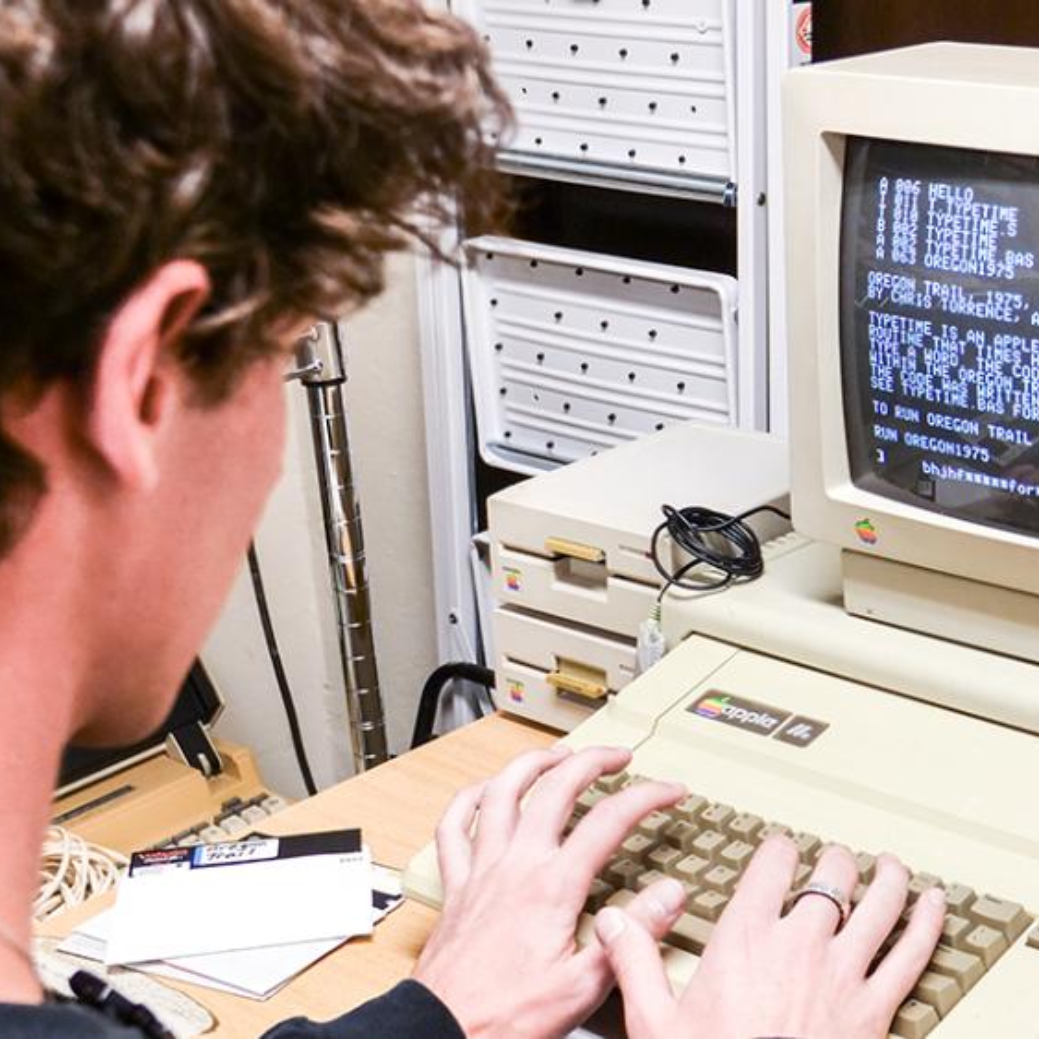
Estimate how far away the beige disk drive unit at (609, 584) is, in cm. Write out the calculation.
Edges: (496, 707), (783, 437)
Physical size ≈ 30.7 cm
Size in the image = sqrt((783 - 496)^2 + (707 - 437)^2) = 394 px
Focal length ≈ 2230 px
Distance = focal length * physical size / size in the image = 2230 * 30.7 / 394 = 173.8 cm
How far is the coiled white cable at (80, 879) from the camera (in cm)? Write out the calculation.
Edges: (55, 826), (55, 917)
Physical size ≈ 7.4 cm
Size in the image = 917 - 826 = 91 px
Distance = focal length * physical size / size in the image = 2230 * 7.4 / 91 = 181.3 cm
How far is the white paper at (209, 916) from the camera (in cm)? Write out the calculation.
Edges: (75, 926), (374, 892)
Physical size ≈ 19.3 cm
Size in the image = sqrt((374 - 75)^2 + (926 - 892)^2) = 301 px
Distance = focal length * physical size / size in the image = 2230 * 19.3 / 301 = 143.0 cm
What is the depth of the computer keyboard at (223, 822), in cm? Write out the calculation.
Edges: (165, 843), (285, 801)
Physical size ≈ 13.1 cm
Size in the image = sqrt((285 - 165)^2 + (843 - 801)^2) = 127 px
Distance = focal length * physical size / size in the image = 2230 * 13.1 / 127 = 230.0 cm
